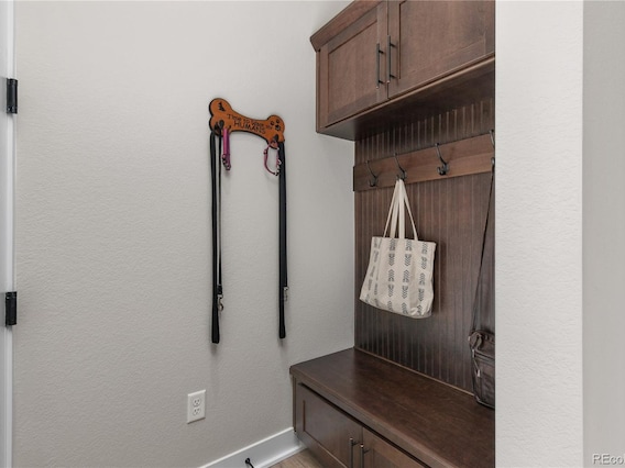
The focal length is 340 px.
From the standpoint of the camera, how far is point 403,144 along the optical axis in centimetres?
170

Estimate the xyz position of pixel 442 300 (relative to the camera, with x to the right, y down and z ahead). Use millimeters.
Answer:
(592, 302, 1540)

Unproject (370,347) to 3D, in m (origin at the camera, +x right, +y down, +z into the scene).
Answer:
(0.32, 0.64, 1.89)

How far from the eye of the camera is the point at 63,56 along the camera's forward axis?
1.15 m

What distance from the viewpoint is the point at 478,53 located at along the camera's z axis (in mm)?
1091

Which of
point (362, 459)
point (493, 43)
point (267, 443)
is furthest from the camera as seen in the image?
point (267, 443)

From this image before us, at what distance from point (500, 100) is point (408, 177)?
0.87 m

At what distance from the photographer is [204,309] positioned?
1444 mm

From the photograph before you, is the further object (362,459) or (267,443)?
(267,443)

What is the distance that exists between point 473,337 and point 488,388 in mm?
189

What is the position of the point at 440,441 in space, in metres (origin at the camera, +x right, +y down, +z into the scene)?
(0.42, 0.68, 1.11)

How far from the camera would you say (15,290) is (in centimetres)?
107

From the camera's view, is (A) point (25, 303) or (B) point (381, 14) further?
(B) point (381, 14)

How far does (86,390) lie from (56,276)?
421 millimetres

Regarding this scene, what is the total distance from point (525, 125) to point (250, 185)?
44.3 inches

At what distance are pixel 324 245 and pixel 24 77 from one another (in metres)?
1.36

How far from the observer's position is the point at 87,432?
1200mm

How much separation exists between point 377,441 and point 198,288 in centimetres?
92

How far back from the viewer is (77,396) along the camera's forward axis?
46.6 inches

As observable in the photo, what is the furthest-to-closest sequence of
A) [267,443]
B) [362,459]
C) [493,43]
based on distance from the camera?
[267,443] → [362,459] → [493,43]

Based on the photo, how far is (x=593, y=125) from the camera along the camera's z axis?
653mm

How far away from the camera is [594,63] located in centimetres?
66

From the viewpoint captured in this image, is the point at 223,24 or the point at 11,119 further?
the point at 223,24
